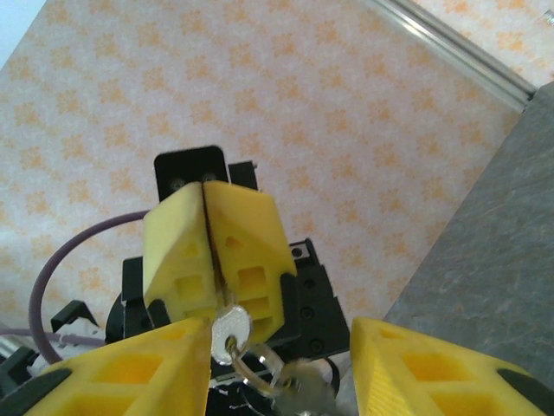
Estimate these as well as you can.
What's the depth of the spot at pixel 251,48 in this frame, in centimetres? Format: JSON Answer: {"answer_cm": 70.8}
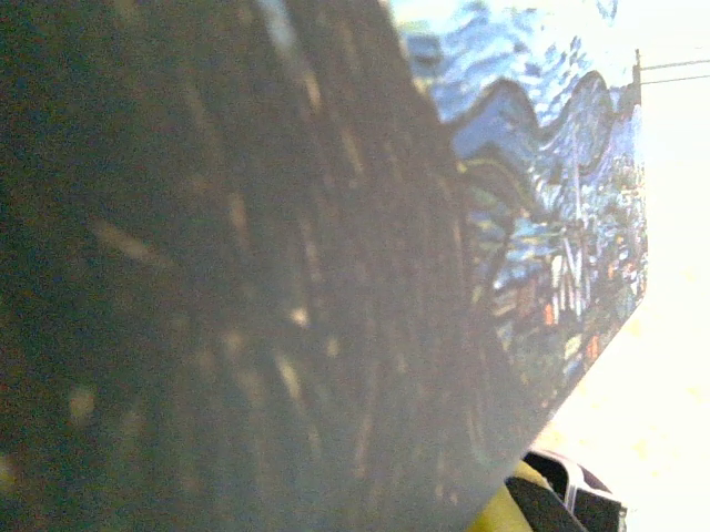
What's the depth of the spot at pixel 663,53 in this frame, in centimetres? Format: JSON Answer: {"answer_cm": 54.9}
